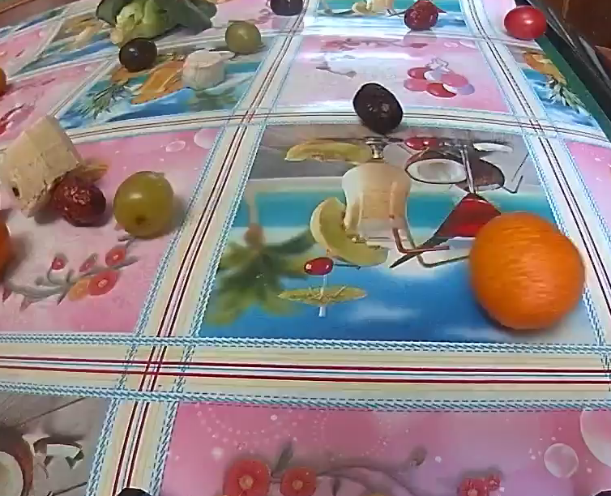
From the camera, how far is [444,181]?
197 millimetres

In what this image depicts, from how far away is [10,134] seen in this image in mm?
291

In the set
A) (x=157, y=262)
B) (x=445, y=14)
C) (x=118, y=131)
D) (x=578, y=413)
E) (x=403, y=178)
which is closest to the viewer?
(x=578, y=413)

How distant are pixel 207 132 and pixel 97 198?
2.81 inches

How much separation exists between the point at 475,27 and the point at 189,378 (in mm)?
355

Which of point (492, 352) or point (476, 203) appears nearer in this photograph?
point (492, 352)

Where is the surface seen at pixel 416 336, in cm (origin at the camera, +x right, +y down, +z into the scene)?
(3.2, 2.5, 14.0)

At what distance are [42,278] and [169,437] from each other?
9.6cm

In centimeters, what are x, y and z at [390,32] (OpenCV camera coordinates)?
(5.9, -16.6, 34.9)

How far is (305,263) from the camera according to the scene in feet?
0.547

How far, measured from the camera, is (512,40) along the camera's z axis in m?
0.339

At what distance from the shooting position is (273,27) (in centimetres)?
37.4

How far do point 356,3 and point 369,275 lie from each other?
0.335 m

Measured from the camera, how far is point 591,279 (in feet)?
0.496

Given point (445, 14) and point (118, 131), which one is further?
point (445, 14)

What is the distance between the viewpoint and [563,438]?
0.362ft

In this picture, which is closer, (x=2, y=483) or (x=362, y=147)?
(x=2, y=483)

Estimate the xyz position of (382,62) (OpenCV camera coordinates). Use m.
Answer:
(0.045, -0.119, 0.299)

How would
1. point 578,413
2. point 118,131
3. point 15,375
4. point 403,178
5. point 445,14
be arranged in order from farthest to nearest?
point 445,14 > point 118,131 > point 403,178 > point 15,375 > point 578,413

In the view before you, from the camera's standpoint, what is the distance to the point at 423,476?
108 mm

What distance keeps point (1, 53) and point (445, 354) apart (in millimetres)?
606

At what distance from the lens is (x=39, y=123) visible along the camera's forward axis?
0.193 m

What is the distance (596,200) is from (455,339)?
4.08 inches
